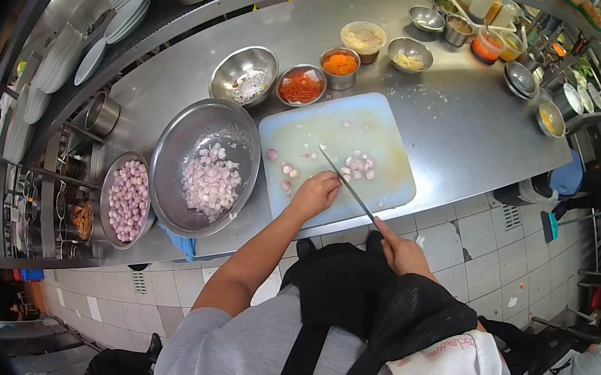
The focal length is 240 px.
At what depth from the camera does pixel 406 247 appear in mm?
440

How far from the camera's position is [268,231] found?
498 millimetres

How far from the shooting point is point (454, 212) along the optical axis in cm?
130.7

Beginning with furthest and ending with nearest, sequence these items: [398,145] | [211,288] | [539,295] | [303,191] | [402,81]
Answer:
1. [539,295]
2. [402,81]
3. [398,145]
4. [303,191]
5. [211,288]

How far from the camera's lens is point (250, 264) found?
0.414 meters

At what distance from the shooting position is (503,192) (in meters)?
1.239

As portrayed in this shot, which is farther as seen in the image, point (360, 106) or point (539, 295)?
point (539, 295)

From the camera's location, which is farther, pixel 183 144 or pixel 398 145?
pixel 183 144

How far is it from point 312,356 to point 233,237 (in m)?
0.538

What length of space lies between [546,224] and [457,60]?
159.3cm

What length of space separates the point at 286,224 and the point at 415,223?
44.50 inches

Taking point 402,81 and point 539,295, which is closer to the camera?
point 402,81

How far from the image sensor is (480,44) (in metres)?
0.589

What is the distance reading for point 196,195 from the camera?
0.673 m

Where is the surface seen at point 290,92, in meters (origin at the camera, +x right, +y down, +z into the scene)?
(-0.036, -0.286, 0.684)

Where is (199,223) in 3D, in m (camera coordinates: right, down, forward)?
(-0.314, 0.108, 0.687)

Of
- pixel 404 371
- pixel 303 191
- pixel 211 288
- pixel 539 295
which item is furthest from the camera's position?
pixel 539 295

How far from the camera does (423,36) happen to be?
0.724 meters

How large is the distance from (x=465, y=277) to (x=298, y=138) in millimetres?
1435

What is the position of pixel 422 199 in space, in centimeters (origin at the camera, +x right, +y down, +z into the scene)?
(33.2, 3.3, 59.5)

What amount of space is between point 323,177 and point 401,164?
224 mm

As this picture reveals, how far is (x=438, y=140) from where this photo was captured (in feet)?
2.034

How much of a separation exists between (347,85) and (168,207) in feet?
2.172
